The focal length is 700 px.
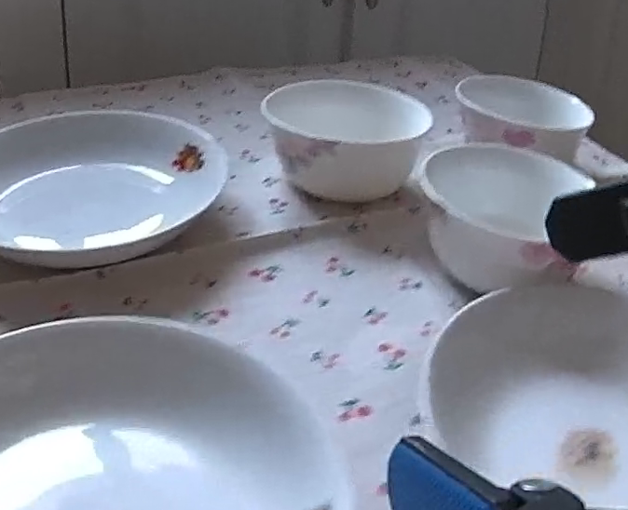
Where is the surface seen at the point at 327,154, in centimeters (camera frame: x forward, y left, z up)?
(41.2, -0.9, 6.0)

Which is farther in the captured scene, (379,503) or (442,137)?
(442,137)

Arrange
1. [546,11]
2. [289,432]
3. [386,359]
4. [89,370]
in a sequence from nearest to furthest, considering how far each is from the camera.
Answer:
1. [289,432]
2. [89,370]
3. [386,359]
4. [546,11]

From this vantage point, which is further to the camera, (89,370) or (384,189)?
(384,189)

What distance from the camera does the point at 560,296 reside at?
13.16 inches

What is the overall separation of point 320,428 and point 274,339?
9.4cm

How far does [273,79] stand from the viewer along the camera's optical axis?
644 mm

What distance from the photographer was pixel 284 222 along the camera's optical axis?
426 millimetres

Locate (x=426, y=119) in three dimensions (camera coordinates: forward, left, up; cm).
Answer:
(45.2, -7.6, 8.9)

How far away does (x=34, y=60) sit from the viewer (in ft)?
2.45

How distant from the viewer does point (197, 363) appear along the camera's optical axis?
27.7 centimetres

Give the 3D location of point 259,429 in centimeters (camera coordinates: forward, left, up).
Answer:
(26.1, 2.0, -6.7)

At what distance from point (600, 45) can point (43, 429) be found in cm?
98.5

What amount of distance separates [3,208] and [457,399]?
30.3cm

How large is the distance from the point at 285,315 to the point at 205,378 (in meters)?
0.08

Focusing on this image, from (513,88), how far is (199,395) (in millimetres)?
396

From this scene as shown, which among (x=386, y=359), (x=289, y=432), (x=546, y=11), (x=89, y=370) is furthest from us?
(x=546, y=11)

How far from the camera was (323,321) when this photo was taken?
35.0 centimetres

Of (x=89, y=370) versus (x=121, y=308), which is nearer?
(x=89, y=370)

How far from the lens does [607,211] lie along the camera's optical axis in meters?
0.17

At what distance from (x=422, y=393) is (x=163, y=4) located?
66.8cm

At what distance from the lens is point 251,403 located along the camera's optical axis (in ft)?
0.87

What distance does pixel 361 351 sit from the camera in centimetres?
33.3
